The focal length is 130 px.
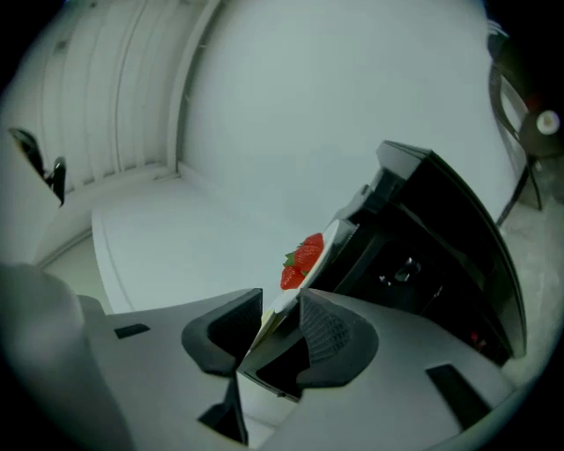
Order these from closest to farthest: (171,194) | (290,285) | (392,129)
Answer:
1. (290,285)
2. (392,129)
3. (171,194)

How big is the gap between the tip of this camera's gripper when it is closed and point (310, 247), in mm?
73

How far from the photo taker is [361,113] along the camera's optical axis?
507 mm

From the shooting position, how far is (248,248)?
2.902 ft

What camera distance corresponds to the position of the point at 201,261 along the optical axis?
0.702m

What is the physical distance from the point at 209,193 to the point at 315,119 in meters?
1.063

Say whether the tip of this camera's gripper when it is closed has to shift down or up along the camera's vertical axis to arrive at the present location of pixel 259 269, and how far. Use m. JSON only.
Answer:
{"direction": "down", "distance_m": 0.224}

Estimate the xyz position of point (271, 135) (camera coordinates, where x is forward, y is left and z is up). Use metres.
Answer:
(0.753, 0.070, 0.567)

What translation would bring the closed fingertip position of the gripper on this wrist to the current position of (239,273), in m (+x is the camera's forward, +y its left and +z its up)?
(0.625, 0.247, -0.233)

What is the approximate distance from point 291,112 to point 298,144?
0.199 m

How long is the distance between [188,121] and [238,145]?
78.6 cm

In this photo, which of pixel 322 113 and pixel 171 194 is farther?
pixel 171 194

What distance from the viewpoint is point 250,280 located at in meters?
0.723

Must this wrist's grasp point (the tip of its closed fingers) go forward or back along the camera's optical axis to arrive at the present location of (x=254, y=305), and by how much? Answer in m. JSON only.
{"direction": "back", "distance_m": 0.022}

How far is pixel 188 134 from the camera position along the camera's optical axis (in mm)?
1050

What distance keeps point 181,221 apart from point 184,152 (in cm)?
90.1

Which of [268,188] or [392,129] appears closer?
[392,129]

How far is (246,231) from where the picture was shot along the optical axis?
3.290ft

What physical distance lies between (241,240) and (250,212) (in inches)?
9.62

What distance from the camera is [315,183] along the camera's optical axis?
0.780 metres

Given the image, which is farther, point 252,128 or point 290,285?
point 252,128

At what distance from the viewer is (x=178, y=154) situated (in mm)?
1214

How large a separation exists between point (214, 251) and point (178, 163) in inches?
49.55

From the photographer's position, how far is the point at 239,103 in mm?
727

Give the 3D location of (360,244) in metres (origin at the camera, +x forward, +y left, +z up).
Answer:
(0.115, -0.074, -0.019)

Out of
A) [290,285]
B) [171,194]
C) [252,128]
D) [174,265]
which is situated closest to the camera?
[290,285]

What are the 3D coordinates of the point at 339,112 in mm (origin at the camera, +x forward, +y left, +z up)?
(549, -300, 593)
